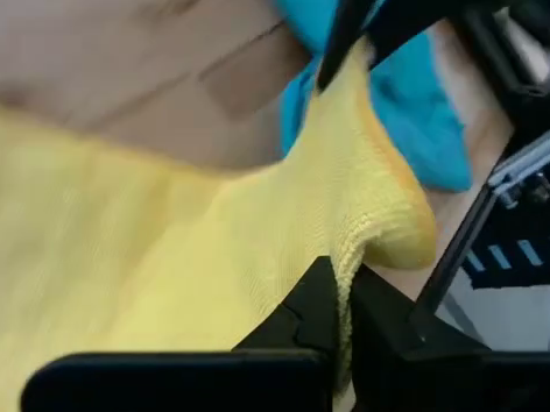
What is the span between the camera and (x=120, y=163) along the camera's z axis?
20.3 centimetres

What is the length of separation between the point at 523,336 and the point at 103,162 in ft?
6.610

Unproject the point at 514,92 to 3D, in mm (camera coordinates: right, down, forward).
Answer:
(271, -129, 404)

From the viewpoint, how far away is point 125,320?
18.6 centimetres

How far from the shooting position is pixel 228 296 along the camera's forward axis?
18.5cm

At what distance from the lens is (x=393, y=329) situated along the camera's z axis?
6.3 cm

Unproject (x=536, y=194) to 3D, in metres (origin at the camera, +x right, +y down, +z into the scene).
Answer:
(0.319, -0.014, 0.432)

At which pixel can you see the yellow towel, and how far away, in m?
(343,264), 0.093 m

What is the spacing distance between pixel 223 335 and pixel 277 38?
0.205 meters

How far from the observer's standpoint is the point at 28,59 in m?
0.193

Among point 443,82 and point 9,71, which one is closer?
point 9,71

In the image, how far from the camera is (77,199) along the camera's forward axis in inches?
7.57

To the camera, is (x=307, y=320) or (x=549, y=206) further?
(x=549, y=206)

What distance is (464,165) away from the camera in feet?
1.107

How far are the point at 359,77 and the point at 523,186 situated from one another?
1.319 feet

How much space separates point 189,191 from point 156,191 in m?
0.017

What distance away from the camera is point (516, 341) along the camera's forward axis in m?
1.617

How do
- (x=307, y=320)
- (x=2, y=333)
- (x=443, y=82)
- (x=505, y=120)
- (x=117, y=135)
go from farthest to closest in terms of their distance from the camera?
(x=505, y=120)
(x=443, y=82)
(x=117, y=135)
(x=2, y=333)
(x=307, y=320)
